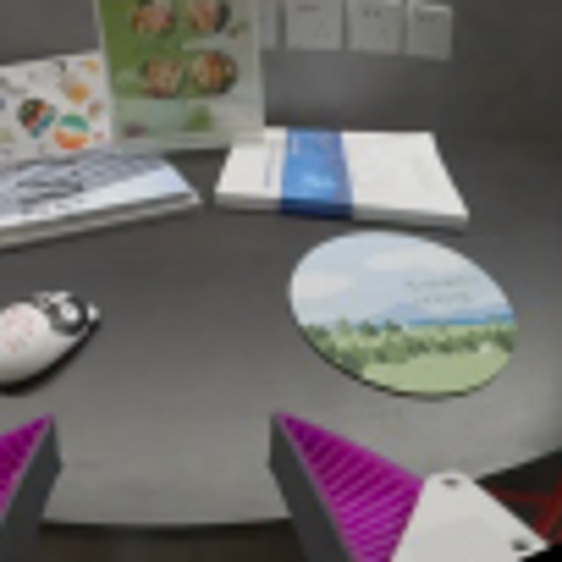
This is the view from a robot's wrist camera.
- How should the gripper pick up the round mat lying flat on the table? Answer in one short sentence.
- Slide it to the table's edge and pinch its rim, since it's thin and lies flat.
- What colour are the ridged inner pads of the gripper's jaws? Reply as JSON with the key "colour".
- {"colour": "magenta"}
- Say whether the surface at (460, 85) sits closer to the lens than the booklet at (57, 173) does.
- No.
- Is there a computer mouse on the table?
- Yes, on the left.
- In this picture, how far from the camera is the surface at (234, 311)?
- 40.0 centimetres.
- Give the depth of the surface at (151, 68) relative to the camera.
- 58.2 centimetres.
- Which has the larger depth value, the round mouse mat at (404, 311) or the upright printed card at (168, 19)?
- The upright printed card.
